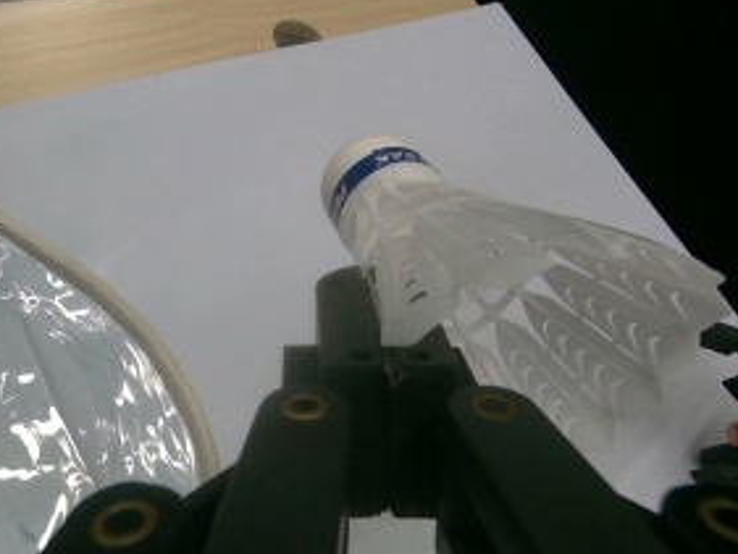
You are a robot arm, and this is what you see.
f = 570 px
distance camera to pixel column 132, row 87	0.390 m
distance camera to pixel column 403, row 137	0.487 m
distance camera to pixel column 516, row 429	0.068 m
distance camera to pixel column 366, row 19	0.559 m
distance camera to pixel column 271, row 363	0.356 m
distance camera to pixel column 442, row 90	0.532 m
